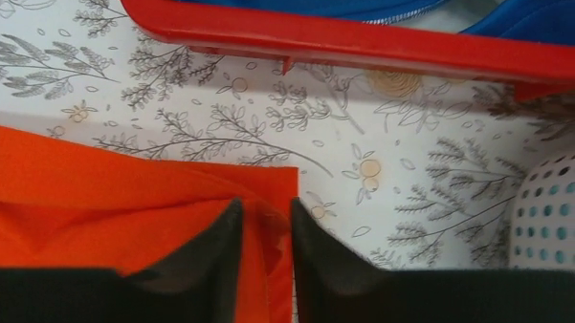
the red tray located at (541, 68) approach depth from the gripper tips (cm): 5.0
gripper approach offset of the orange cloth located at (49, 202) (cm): 2.6
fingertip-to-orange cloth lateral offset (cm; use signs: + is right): -11.4
